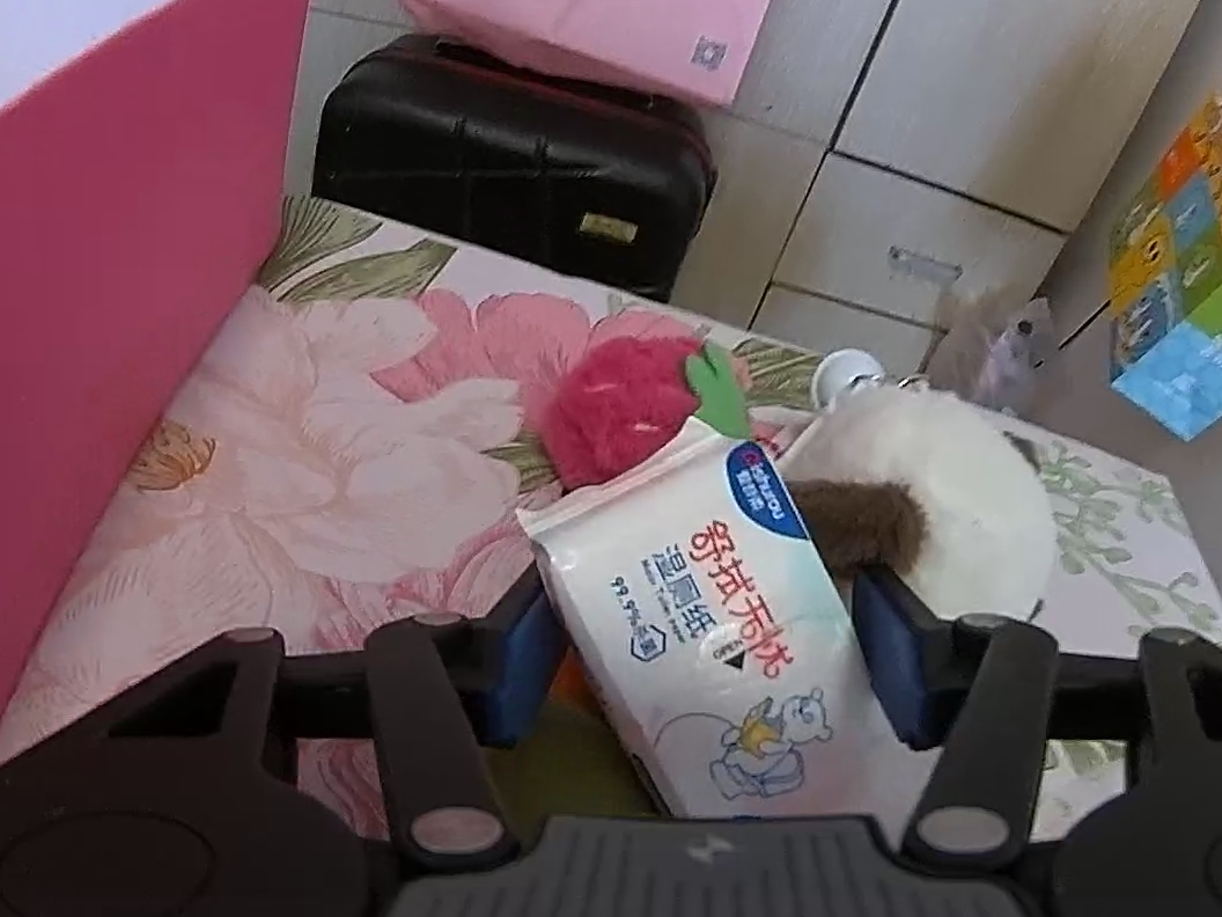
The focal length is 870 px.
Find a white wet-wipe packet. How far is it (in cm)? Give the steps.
Position in the image: (697, 602)
Edge pixels: (616, 728), (841, 603)
Size in the image = √((841 − 616)² + (728 − 603)²) = 257 px
Actual size ≈ 4.0 cm
Depth = focal length × actual size / size in the image = 870 × 4.0 / 257 = 13.5 cm
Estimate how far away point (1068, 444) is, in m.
0.348
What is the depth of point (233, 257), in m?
0.217
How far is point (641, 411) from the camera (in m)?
0.211
